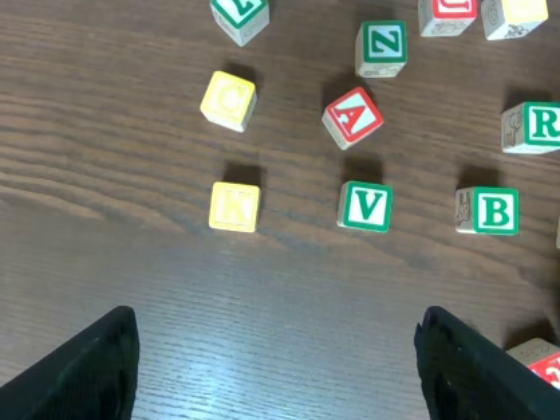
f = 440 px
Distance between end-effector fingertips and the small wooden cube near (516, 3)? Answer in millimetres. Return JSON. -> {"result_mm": 301}
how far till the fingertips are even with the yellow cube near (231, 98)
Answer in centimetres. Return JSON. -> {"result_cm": 21.3}
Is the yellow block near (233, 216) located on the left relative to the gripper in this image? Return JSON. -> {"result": true}
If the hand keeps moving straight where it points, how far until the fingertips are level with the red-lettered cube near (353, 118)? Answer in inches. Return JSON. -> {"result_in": 8.1}
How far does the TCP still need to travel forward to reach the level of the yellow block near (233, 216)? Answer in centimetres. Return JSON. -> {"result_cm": 17.3}
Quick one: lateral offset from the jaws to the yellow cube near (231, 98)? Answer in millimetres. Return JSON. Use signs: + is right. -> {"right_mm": -28}
